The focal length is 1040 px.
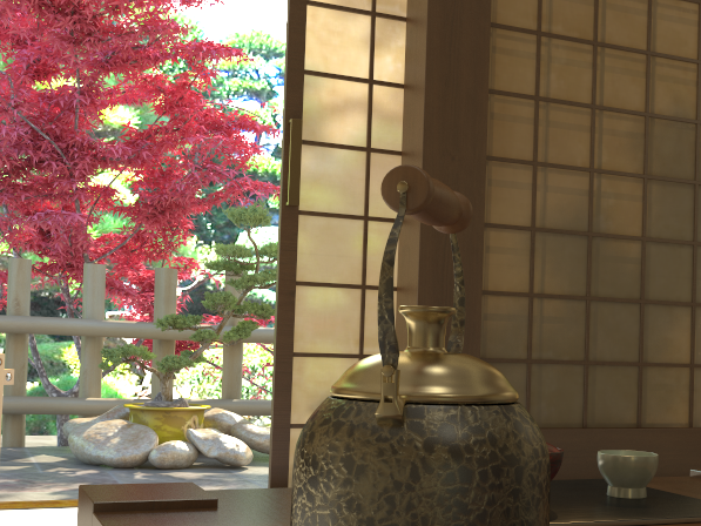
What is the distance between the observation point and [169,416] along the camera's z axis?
5309 millimetres

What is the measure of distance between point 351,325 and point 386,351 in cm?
313

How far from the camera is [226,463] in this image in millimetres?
5020

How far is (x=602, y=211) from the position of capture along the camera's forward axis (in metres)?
4.02

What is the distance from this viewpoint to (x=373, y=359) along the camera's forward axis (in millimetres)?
676

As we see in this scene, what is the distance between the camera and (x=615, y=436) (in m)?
3.93

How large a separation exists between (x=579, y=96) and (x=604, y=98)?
0.38 feet

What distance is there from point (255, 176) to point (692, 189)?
20.7 ft

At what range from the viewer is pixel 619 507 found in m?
1.15

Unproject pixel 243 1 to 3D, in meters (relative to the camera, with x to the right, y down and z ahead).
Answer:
(-1.01, -2.48, 10.12)

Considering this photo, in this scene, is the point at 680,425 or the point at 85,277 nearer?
the point at 680,425

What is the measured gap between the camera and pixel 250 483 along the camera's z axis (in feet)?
15.0

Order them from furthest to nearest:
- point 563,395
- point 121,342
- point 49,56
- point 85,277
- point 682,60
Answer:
point 121,342
point 49,56
point 85,277
point 682,60
point 563,395

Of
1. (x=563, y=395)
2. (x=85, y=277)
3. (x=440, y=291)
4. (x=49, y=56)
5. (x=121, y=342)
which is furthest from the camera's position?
(x=121, y=342)

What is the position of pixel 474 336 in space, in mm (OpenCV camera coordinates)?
(445, 262, 3691)

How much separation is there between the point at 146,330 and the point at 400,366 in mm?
5433

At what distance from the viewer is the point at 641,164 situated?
161 inches

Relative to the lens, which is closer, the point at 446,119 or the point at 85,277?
the point at 446,119

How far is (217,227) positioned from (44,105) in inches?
131

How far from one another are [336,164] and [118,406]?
251cm

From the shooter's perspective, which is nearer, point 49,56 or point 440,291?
point 440,291

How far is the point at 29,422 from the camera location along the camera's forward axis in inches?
365

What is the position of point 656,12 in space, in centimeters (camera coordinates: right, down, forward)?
(124, -101, 416)
